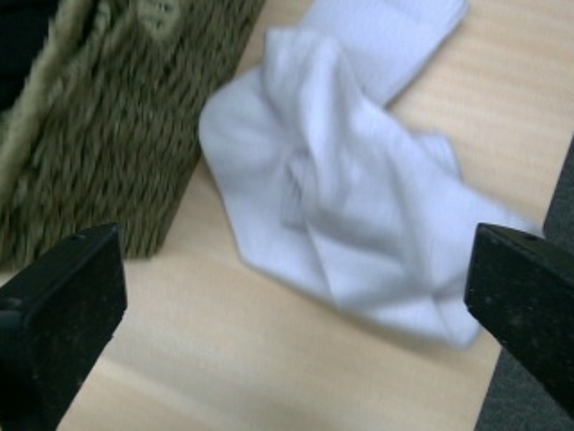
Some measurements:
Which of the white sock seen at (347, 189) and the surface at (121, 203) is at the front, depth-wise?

surface at (121, 203)

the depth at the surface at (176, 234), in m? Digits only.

0.210

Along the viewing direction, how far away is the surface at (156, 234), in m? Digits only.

0.198

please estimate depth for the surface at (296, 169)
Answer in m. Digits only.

0.193

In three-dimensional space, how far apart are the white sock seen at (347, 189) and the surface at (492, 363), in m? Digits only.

0.109

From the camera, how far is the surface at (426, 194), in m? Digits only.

0.182

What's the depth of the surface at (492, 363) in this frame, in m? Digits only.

0.192

